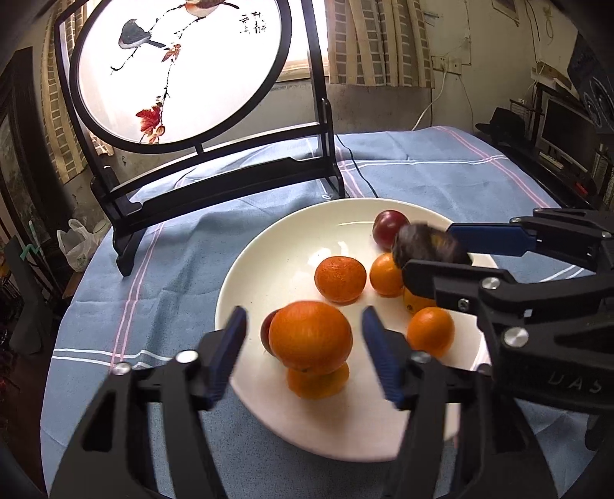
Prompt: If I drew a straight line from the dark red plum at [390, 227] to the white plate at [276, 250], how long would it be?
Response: 11.7 cm.

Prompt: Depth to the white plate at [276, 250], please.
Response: 24.4 cm.

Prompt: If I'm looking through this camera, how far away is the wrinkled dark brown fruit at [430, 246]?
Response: 11.0 cm.

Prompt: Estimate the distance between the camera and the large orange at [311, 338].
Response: 11.3 cm.

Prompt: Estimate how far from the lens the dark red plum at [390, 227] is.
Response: 22.0 cm.

